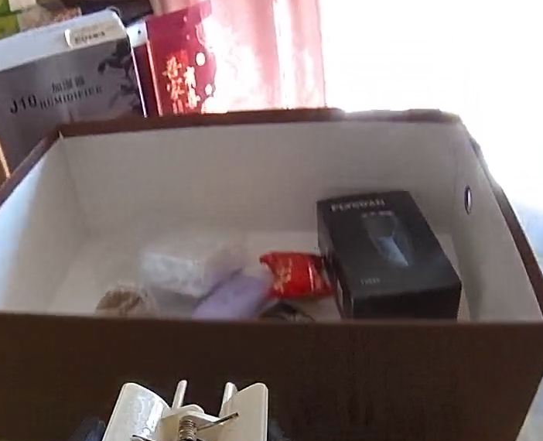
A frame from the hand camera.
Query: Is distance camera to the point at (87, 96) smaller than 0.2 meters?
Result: no
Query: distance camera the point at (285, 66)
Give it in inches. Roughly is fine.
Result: 62 inches
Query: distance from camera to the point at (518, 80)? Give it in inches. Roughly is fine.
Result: 60 inches
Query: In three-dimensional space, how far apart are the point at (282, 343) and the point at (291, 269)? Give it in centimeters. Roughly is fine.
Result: 17 centimeters
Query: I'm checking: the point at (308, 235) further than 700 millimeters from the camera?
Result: no
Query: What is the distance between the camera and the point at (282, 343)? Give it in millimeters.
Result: 254 millimeters
